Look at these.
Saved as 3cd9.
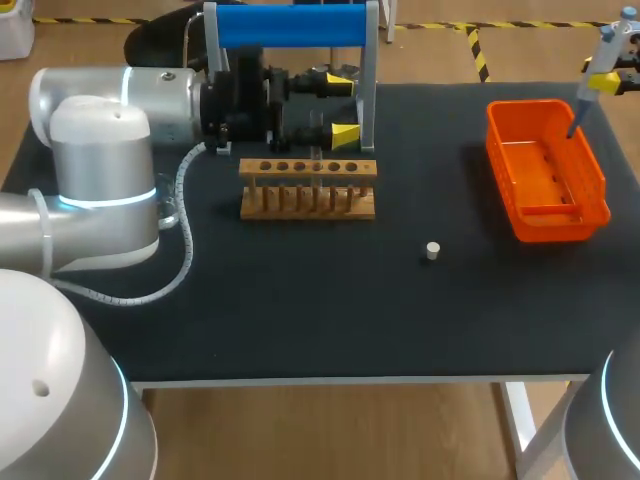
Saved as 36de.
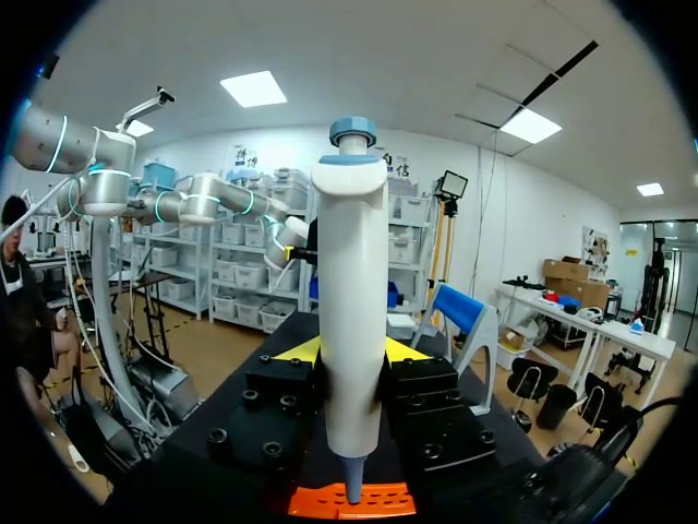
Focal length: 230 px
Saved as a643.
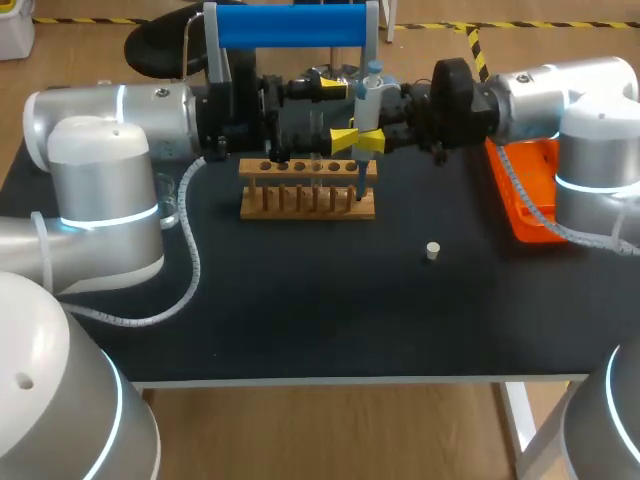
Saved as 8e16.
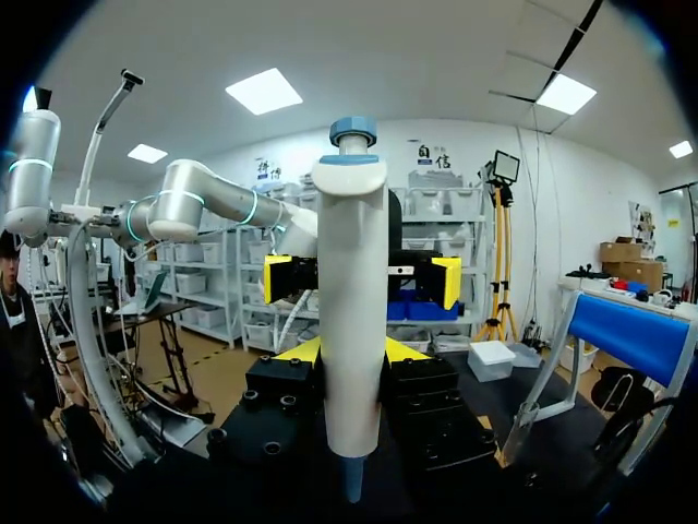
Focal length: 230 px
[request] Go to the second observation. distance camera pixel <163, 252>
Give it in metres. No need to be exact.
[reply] 2.4
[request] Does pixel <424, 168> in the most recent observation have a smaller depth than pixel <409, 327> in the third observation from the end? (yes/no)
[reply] no
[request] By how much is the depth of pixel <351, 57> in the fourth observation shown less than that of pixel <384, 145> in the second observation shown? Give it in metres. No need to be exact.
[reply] 1.3
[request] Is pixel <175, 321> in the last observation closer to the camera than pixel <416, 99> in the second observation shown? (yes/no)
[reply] no
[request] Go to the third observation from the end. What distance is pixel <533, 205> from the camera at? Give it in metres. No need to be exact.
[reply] 2.6
